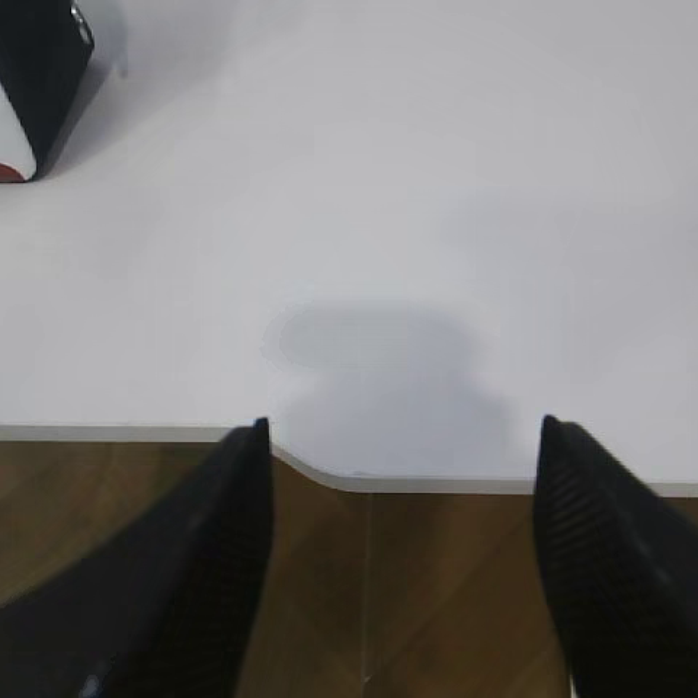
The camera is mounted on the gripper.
- How far does the TCP still need to travel forward to reach the level of the lunch bag at (15, 73)?
- 0.321 meters more.
- Is the lunch bag at (15, 73) rightward of where the gripper currently is? Answer yes or no.
- No
- Which vertical adjustment, up or down in the camera picture, aims the jaws straight at the lunch bag at (15, 73)?
- It has to go up to point at the lunch bag at (15, 73).
